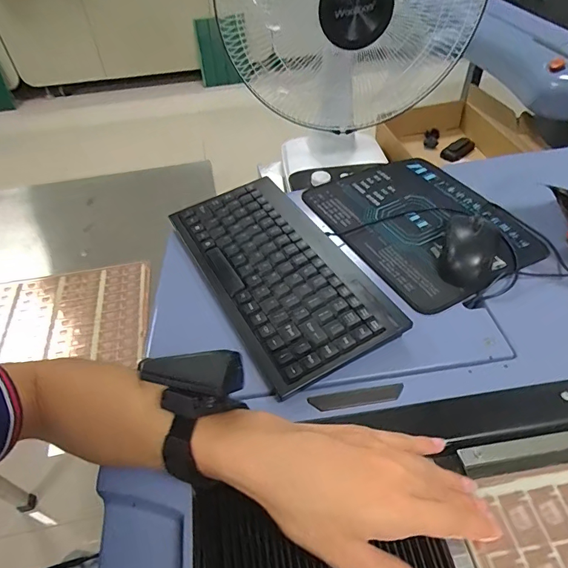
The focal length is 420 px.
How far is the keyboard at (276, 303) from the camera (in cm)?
47.5
